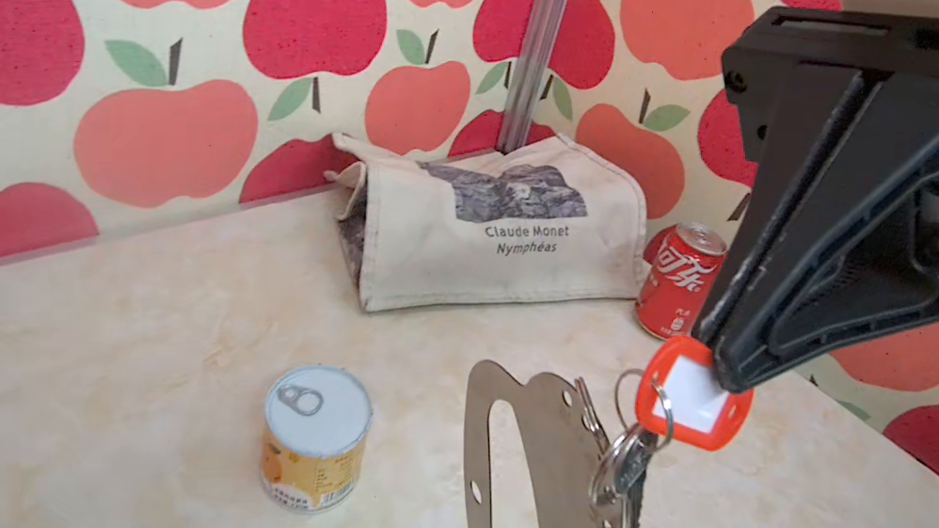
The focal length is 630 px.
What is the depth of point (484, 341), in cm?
63.0
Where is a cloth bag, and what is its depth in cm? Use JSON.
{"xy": [494, 228], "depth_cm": 67.3}
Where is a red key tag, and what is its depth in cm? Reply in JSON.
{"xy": [682, 385], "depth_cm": 14.7}
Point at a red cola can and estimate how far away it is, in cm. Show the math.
Location: (689, 248)
Edge pixels: (650, 331), (699, 223)
Span in pixels = √((699 - 650)² + (331 - 223)²) = 119 px
True span ≈ 12.2 cm
Distance from the camera = focal length × true span / span in pixels = 630 × 12.2 / 119 = 64.6 cm
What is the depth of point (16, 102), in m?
0.554
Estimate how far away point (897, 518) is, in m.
0.571
